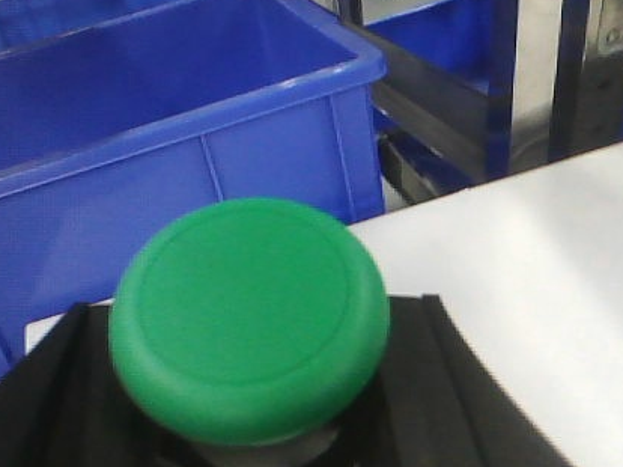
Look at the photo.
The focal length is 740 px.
Point (428, 220) and point (24, 461): which one is nearer to the camera?
Answer: Point (24, 461).
Tell me: point (235, 56) or the green button at (250, 321), which is nearer the camera?
Answer: The green button at (250, 321).
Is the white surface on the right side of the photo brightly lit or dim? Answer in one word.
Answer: Bright
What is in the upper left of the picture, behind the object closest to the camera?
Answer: A blue bin or box
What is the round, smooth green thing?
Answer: A green button or knob
